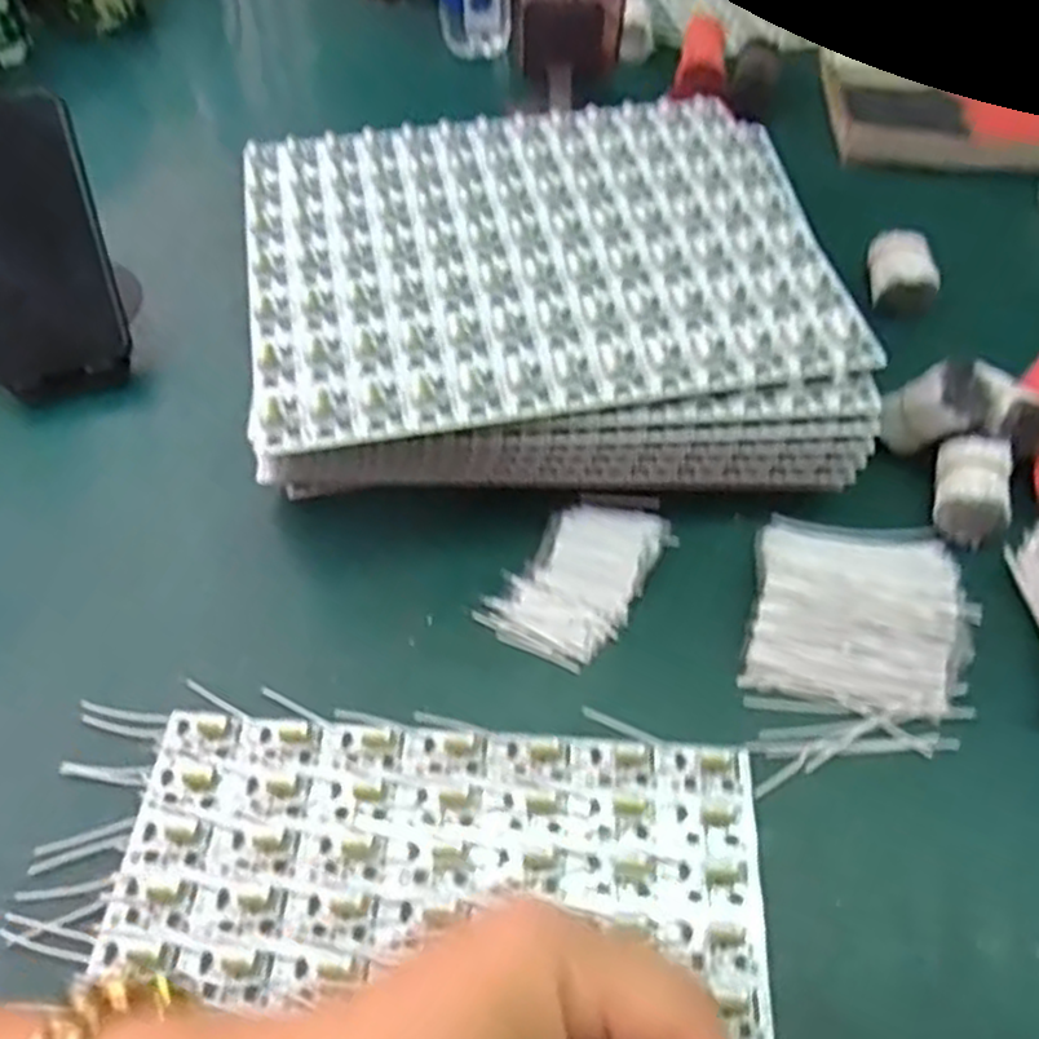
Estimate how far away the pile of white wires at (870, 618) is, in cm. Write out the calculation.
Edge pixels: (753, 612), (973, 644)
Real size ≈ 10.1 cm
Apparent size = √((973 − 753)² + (644 − 612)²) = 222 px
Focal length ≈ 950 px
Depth = focal length × real size / apparent size = 950 × 10.1 / 222 = 43.2 cm
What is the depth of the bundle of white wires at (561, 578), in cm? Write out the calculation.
Edge pixels: (645, 511), (526, 652)
Real size ≈ 8.7 cm
Apparent size = √((645 − 526)² + (652 − 511)²) = 185 px
Depth = focal length × real size / apparent size = 950 × 8.7 / 185 = 44.7 cm
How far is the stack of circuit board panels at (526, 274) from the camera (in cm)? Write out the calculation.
Edge pixels: (249, 359), (883, 351)
Real size ≈ 34.9 cm
Apparent size = √((883 − 249)² + (359 − 351)²) = 634 px
Depth = focal length × real size / apparent size = 950 × 34.9 / 634 = 52.3 cm
